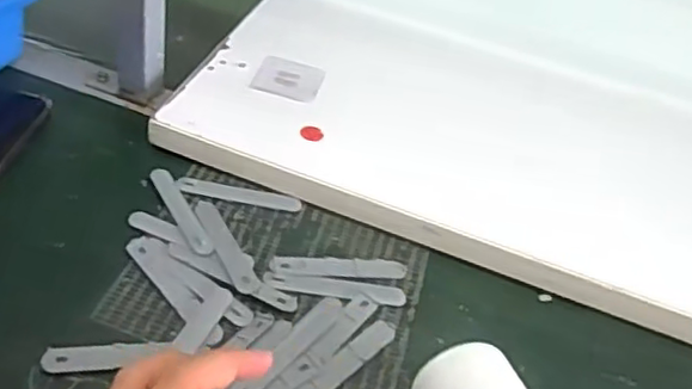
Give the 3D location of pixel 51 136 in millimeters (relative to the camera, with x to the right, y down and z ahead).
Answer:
(-237, -47, 562)

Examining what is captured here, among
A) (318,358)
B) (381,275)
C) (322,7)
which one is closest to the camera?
(318,358)

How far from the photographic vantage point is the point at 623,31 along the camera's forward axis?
35.54 inches

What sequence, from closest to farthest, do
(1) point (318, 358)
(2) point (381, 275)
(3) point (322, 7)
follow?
(1) point (318, 358) < (2) point (381, 275) < (3) point (322, 7)

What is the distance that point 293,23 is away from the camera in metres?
0.739

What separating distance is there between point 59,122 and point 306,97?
0.208 meters

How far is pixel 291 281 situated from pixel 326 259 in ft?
0.118

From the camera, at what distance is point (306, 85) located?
0.632 metres

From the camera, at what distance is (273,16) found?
720 mm

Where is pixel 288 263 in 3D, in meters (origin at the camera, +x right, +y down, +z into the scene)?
(-0.042, 0.045, 0.515)

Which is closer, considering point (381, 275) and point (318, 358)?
point (318, 358)

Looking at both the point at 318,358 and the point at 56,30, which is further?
the point at 56,30

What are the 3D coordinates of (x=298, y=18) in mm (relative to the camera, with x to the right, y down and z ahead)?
(-52, -187, 745)

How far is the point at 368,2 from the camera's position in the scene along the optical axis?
808mm

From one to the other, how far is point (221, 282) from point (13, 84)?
1.022ft

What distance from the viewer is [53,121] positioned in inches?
22.62

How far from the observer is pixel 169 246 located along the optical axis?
1.653 ft

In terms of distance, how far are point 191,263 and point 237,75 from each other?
0.197 m

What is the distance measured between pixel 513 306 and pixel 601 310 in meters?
0.060

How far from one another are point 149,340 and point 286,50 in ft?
1.149

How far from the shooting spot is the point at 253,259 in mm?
515

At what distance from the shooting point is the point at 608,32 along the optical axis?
90.4cm
